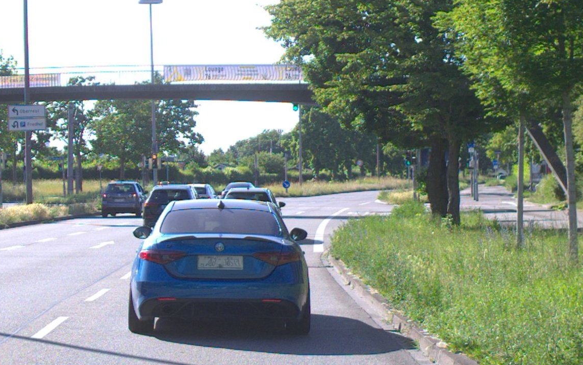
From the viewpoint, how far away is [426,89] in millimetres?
44909

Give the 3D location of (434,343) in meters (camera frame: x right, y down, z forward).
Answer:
(1.38, 1.55, 17.03)

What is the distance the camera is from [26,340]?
56.7 ft

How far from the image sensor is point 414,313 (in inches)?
790

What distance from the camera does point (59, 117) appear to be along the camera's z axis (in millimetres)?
69566

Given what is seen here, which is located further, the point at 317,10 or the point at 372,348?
the point at 317,10

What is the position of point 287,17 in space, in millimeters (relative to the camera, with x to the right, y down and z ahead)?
(-129, -4770, 51213)

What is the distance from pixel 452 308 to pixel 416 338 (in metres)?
0.53

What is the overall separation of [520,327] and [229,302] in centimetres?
288

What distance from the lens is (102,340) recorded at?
57.5 ft

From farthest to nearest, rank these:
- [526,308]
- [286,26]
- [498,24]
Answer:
1. [286,26]
2. [498,24]
3. [526,308]

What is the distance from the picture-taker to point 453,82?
4303cm

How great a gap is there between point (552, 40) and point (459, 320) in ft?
29.9

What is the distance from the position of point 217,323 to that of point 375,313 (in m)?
4.70

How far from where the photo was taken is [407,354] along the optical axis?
16283 millimetres

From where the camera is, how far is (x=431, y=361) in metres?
15.9

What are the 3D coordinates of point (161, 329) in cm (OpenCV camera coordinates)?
(-132, 147, 1769)

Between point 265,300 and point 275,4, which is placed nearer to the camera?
point 265,300

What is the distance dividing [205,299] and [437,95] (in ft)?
94.6

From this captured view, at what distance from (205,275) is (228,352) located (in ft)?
2.90

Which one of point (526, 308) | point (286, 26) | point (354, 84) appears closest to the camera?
point (526, 308)

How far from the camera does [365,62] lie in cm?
5165

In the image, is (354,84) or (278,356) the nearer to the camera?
(278,356)
